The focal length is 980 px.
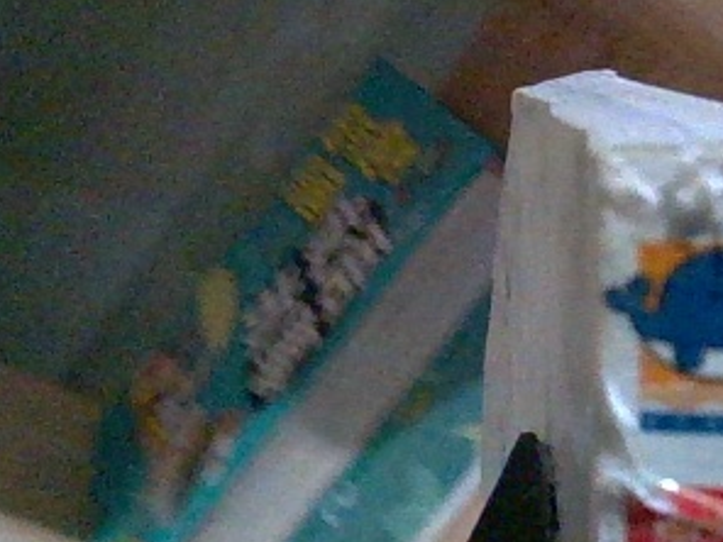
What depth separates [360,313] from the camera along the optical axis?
1.206 ft

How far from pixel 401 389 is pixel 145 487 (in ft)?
0.441

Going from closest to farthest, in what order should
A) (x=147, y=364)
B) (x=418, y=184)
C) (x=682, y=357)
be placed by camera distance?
(x=682, y=357) < (x=418, y=184) < (x=147, y=364)

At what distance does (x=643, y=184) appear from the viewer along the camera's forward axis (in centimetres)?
5.8

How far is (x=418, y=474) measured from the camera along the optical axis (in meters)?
0.354

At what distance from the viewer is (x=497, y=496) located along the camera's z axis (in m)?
0.087

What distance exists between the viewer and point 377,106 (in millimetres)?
459

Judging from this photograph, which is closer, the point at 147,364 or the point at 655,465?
the point at 655,465

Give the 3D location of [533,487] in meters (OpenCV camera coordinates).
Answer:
(0.016, 0.020, 0.087)

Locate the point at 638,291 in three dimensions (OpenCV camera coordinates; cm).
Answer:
(1.7, 0.1, 5.9)

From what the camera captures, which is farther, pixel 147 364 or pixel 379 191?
pixel 147 364

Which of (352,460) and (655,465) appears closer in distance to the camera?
(655,465)

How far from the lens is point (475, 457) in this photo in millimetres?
333

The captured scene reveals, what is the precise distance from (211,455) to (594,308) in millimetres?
357

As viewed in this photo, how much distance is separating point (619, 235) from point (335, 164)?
0.409 metres

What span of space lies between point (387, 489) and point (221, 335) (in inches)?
5.33

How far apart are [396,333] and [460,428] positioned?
0.149 feet

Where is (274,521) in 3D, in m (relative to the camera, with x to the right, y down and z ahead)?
(-0.033, 0.099, 0.394)

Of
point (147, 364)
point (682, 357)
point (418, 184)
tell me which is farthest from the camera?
point (147, 364)

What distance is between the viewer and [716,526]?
0.192 feet

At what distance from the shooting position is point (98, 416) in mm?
574

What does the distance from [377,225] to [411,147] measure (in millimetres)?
39

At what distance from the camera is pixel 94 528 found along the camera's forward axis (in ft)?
1.535
